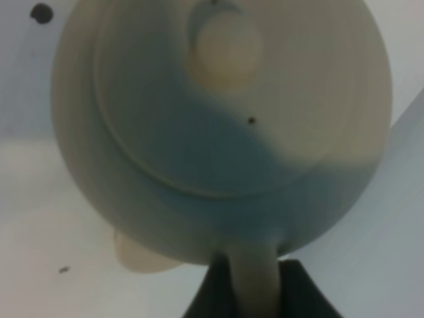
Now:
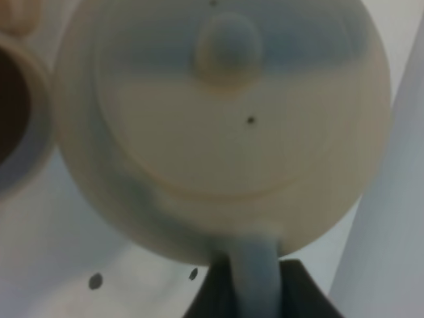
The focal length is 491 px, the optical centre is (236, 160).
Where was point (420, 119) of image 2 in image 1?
out of view
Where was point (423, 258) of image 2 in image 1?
out of view
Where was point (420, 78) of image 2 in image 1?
out of view
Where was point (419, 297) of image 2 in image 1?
out of view
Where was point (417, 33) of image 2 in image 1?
out of view
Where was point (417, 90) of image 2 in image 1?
out of view
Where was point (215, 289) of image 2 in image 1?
on the gripper
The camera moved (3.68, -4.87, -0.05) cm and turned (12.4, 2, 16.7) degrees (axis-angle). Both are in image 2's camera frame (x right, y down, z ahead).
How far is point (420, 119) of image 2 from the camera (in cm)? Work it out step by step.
Match in image 1: out of view, so can't triangulate
Estimated depth ≈ 47.4 cm
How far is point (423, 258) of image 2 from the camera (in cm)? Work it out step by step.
Match in image 1: out of view, so can't triangulate
Estimated depth ≈ 46.7 cm
